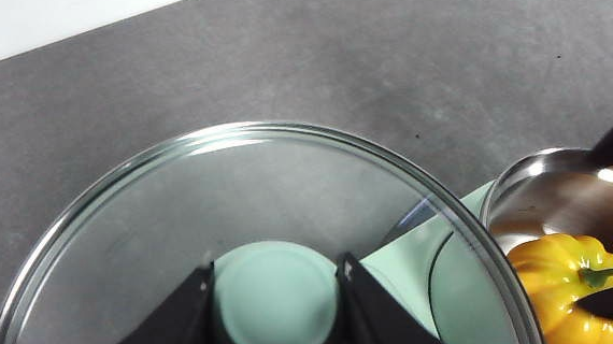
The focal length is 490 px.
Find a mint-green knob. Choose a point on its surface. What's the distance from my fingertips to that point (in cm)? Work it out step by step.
Where the fingertips would meet: pixel (280, 273), depth ~ 12.3 cm
Mint-green knob: pixel (276, 333), depth ~ 10.1 cm
Ahead = object depth - fingertip depth = 10.1 - 12.3 = -2.2 cm
Right of the fingertips ~ -0.1 cm
Down from the fingertips ~ 0.7 cm
Straight-line distance = sqrt(ahead**2 + right**2 + down**2) = sqrt((-2.2)**2 + (-0.1)**2 + 0.7**2) = 2.3 cm
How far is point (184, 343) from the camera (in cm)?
8.6
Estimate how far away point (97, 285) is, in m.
0.148
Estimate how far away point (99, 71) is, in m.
0.499
